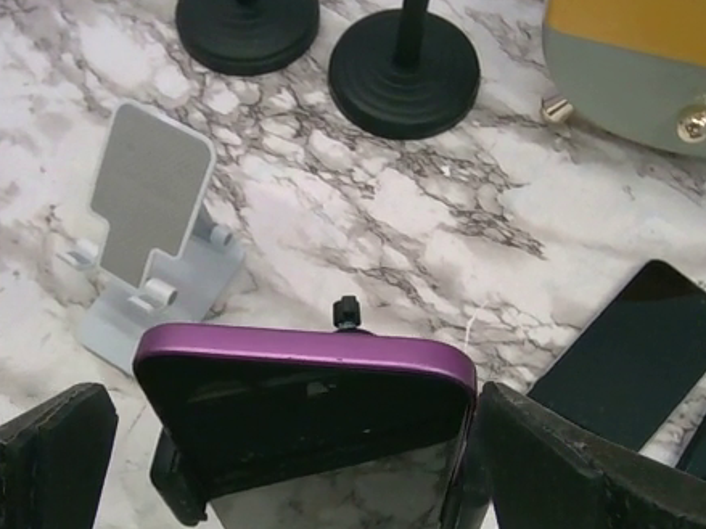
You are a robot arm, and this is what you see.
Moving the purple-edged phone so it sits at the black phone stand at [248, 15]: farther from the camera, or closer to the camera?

farther

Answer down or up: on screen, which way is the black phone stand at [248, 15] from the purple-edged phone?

up

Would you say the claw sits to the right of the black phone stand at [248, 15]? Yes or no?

yes

